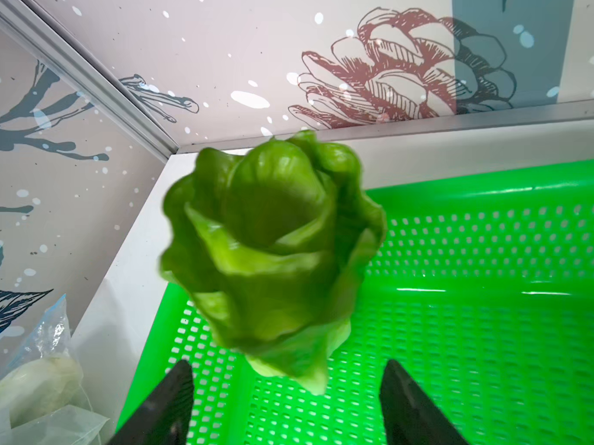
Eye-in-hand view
Is the green basket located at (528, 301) to the gripper's left or to its right?
(a) left
(b) right

b

